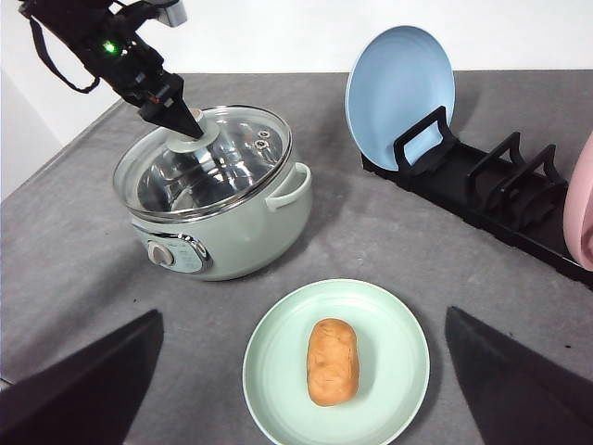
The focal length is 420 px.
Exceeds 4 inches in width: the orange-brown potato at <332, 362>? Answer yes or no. No
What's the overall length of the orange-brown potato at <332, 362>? 8.7 centimetres
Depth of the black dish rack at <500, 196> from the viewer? 51.4 centimetres
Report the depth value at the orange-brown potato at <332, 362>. 41.4 centimetres
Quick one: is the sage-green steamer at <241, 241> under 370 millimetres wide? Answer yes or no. Yes
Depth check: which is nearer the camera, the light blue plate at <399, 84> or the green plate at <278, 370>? The green plate
